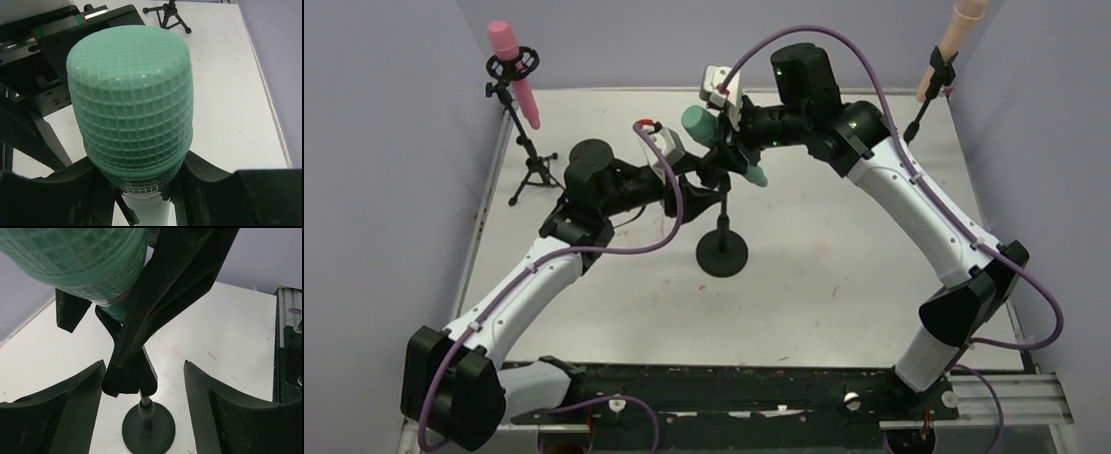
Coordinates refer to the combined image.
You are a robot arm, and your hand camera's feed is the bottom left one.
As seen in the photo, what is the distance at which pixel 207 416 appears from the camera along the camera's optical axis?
0.09 meters

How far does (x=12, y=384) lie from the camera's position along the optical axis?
1.449 feet

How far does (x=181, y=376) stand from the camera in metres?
0.46

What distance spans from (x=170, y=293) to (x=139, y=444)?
34.4 centimetres

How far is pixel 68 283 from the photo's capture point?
65 mm

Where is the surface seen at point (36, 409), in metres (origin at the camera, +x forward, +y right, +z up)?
(0.062, -0.039, -0.023)

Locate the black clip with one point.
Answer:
(160, 298)

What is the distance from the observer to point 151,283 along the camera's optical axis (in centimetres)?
7.6

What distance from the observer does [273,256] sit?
0.61 m

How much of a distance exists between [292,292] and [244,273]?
18.1 cm

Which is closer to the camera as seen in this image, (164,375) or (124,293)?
(124,293)

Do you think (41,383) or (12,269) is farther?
(12,269)

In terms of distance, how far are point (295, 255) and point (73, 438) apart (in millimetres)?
773

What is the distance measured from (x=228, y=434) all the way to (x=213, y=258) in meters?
0.08

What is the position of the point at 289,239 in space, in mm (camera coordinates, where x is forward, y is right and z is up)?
(560, 420, 319)

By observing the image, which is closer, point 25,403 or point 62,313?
point 25,403

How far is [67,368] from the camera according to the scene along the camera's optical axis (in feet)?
1.54

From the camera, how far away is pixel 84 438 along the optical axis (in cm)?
10.4
